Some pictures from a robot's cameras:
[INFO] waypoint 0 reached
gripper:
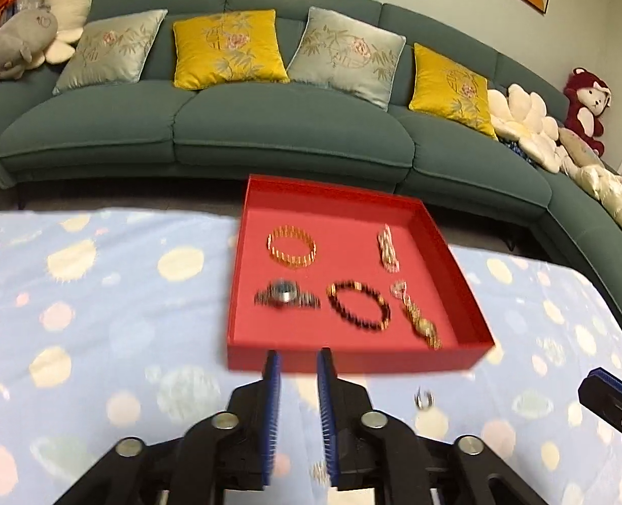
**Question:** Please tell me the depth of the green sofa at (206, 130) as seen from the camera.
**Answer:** approx. 777 mm

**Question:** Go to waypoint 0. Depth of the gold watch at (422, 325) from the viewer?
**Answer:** approx. 305 mm

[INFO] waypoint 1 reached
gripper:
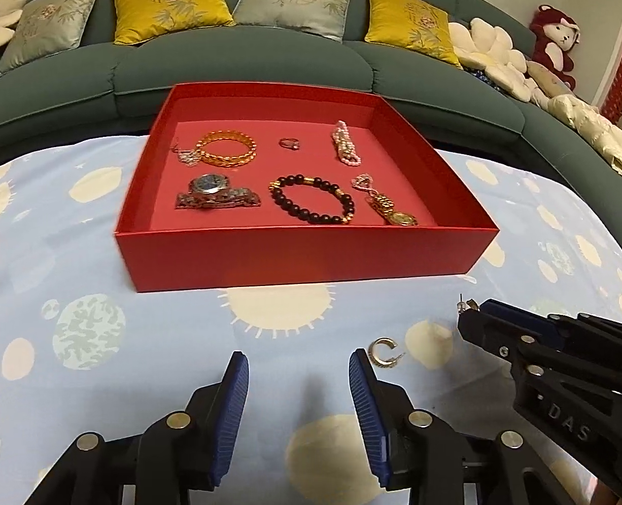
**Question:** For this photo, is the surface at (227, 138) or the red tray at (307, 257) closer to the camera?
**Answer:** the red tray at (307, 257)

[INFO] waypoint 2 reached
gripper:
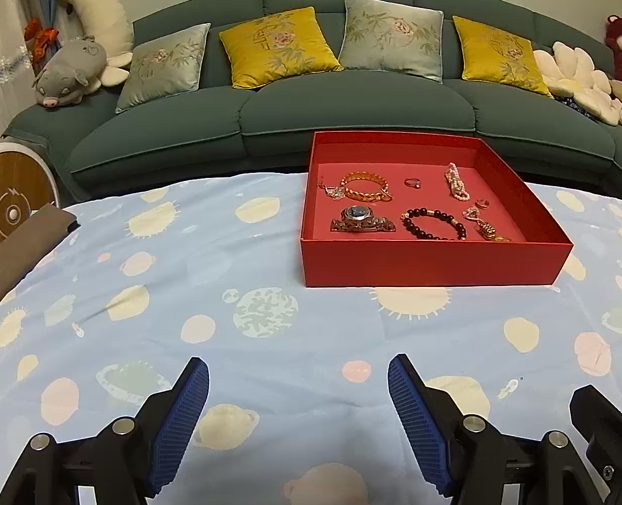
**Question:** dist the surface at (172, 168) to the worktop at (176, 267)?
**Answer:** approx. 790 mm

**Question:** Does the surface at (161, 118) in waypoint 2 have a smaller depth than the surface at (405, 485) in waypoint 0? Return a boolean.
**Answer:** false

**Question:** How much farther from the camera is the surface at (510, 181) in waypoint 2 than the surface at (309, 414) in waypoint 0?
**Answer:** 91 mm

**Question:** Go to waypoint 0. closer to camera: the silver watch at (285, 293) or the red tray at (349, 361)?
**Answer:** the red tray

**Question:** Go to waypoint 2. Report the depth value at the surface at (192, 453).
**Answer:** approx. 156 mm

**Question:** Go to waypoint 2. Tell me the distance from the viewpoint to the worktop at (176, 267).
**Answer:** approx. 290 mm

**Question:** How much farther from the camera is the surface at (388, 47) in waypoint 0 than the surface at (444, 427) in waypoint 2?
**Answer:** 999 mm

